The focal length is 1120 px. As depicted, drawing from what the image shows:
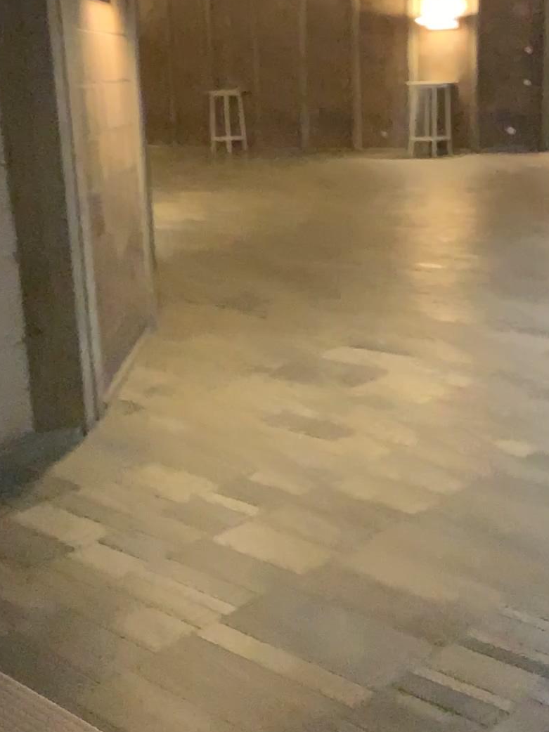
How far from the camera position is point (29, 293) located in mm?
4948

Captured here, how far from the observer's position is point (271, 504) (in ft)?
13.9

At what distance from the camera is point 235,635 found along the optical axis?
10.7ft

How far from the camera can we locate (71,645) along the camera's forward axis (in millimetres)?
3228

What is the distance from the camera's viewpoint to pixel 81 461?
4.71 metres

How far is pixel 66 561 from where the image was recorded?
3.79m

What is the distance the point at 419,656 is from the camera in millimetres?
3131

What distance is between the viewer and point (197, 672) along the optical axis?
3.08 meters

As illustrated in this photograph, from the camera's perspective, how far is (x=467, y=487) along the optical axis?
4.31 meters
